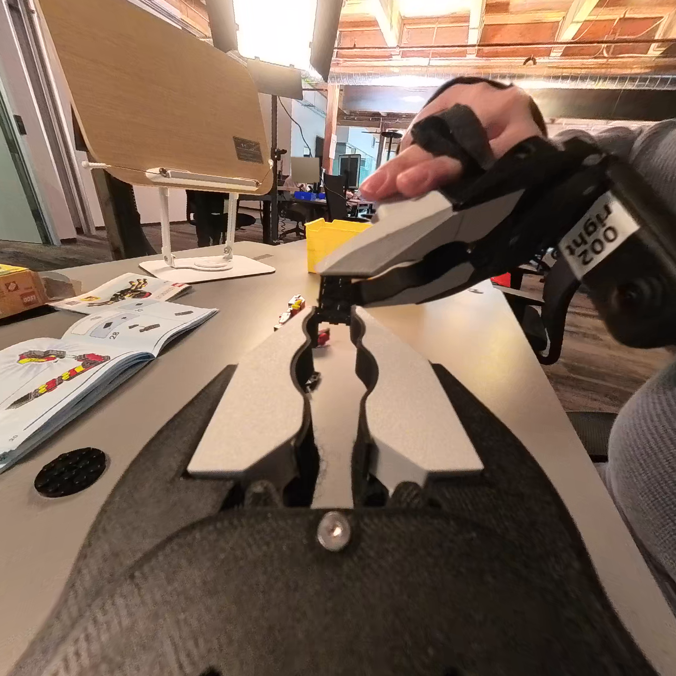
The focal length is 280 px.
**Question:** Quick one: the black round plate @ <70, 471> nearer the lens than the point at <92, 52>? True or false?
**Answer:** True.

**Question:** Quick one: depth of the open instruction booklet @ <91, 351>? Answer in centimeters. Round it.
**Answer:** 25 centimeters.

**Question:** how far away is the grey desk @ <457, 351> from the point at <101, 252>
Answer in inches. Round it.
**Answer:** 159 inches.

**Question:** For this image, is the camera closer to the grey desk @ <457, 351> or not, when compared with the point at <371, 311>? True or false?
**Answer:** True.

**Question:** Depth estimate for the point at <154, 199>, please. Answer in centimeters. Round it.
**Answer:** 452 centimeters.

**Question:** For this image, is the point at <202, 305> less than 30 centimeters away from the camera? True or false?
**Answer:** False.

